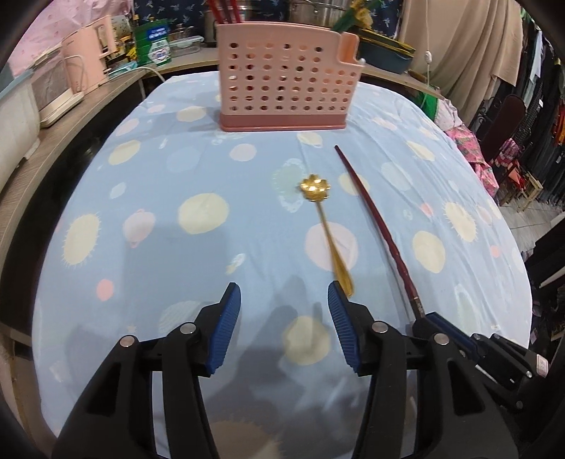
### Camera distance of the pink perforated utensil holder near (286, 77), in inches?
8.3 inches

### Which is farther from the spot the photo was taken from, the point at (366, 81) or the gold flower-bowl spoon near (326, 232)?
The point at (366, 81)

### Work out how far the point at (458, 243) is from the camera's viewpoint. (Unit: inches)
7.6 inches

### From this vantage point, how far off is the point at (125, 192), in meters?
0.190 meters

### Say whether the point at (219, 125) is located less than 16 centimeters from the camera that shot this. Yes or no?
No

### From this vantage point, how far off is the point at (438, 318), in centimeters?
12.2 centimeters

